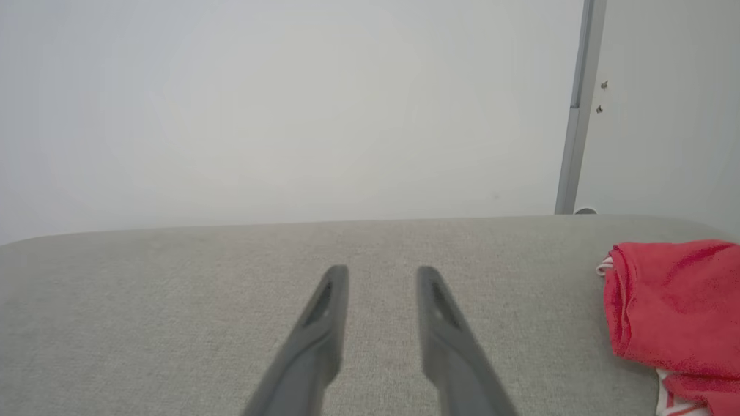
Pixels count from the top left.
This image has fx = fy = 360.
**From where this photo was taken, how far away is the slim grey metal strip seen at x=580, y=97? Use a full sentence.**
From where the picture was taken, the slim grey metal strip seen at x=580, y=97 is about 566 mm away.

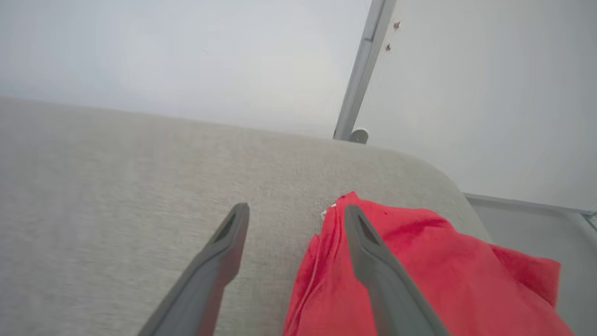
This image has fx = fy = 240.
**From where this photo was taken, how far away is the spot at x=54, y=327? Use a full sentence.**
From where the picture was taken, the spot at x=54, y=327 is about 135 mm away.

